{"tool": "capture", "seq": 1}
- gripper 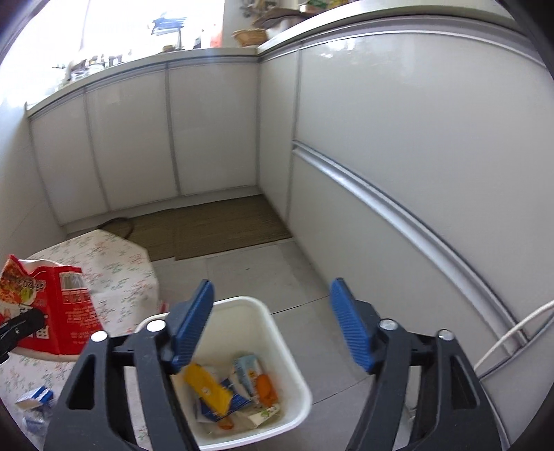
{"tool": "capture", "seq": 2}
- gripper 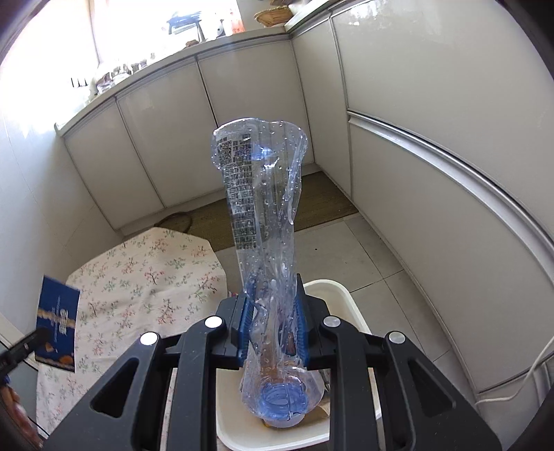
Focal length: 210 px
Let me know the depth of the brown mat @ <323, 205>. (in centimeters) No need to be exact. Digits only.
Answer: 88
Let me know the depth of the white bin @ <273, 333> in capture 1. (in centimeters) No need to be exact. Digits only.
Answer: 29
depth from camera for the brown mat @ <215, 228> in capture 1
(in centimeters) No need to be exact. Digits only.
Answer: 92
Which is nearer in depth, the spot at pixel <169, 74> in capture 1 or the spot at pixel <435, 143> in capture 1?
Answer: spot at pixel <435, 143> in capture 1
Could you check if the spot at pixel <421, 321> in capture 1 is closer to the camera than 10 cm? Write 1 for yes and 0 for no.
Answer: 0
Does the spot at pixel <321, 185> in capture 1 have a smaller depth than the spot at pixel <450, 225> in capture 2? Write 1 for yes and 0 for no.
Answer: 0
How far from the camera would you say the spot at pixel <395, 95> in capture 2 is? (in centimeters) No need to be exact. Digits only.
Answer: 31
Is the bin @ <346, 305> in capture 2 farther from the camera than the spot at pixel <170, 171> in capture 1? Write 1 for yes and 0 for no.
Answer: 0
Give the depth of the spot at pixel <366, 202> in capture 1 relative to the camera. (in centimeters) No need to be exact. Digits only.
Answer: 37
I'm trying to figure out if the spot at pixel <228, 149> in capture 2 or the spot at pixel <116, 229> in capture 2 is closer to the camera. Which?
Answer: spot at pixel <228, 149> in capture 2
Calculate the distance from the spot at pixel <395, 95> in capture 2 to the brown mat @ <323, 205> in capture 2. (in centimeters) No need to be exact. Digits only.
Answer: 60
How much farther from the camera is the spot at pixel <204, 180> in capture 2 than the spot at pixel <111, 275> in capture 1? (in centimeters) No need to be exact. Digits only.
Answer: 60
